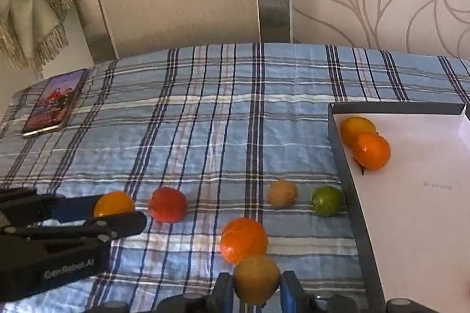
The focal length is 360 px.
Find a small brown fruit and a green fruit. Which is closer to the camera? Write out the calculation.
Small brown fruit: at (257, 274), depth ≈ 13.4 cm
Green fruit: at (326, 199), depth ≈ 30.1 cm
Comparison: 13.4 < 30.1
Answer: small brown fruit
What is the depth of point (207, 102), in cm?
44.4
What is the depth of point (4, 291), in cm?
13.9
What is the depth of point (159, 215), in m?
0.305
